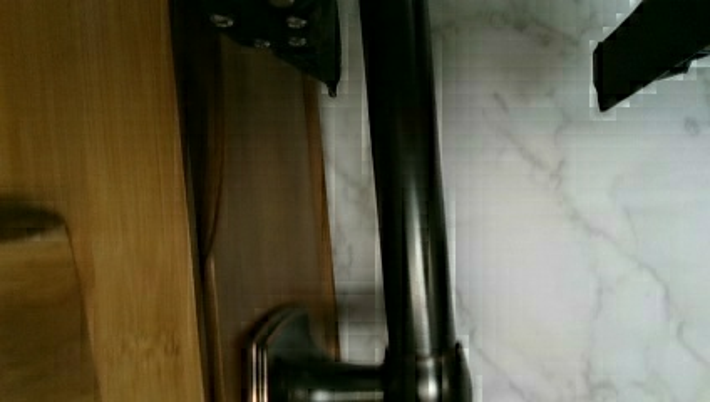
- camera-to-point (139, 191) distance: 12.6 cm
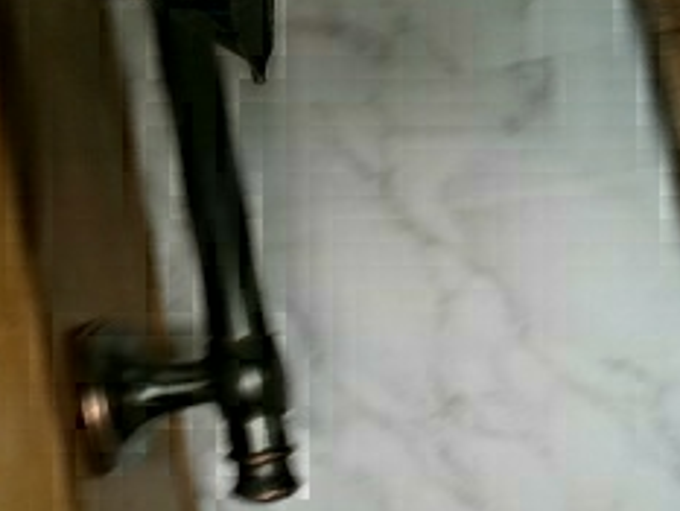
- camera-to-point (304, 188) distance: 37.9 cm
